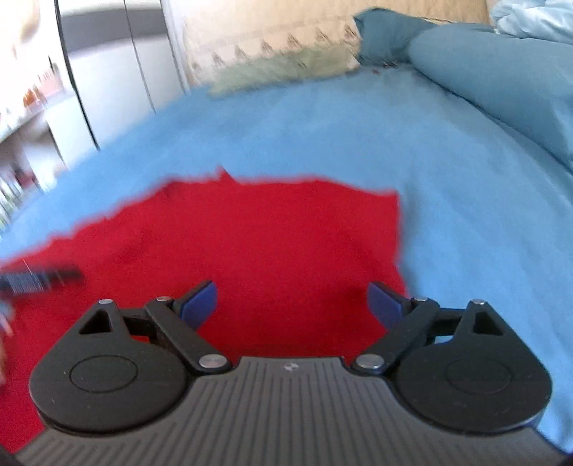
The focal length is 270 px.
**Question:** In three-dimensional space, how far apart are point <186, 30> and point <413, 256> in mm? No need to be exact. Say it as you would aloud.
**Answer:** One thousand eight hundred twenty-one millimetres

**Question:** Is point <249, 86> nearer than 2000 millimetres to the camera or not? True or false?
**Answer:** True

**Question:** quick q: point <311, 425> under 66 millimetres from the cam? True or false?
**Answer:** True

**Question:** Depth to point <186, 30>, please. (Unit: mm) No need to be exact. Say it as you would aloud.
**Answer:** One thousand two hundred sixty-seven millimetres

